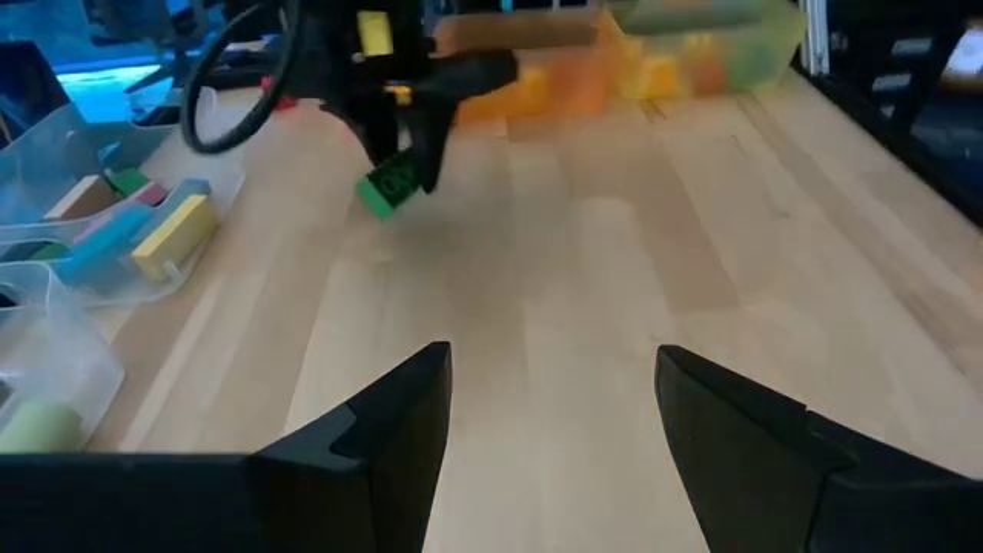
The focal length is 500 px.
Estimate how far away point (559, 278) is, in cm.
34.7
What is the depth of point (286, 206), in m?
0.440
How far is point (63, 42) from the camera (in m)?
2.645
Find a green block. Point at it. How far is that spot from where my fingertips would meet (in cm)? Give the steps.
Where the fingertips would meet: pixel (542, 368), depth: about 11.0 cm
Green block: pixel (387, 186), depth: about 35.9 cm
Forward = object depth - fingertip depth = 35.9 - 11.0 = 24.9 cm
Right of the fingertips: about -8.8 cm
Down from the fingertips: about -8.8 cm
Distance = sqrt(forward^2 + right^2 + down^2) = sqrt(24.9^2 + (-8.8)^2 + (-8.8)^2) = 27.8 cm
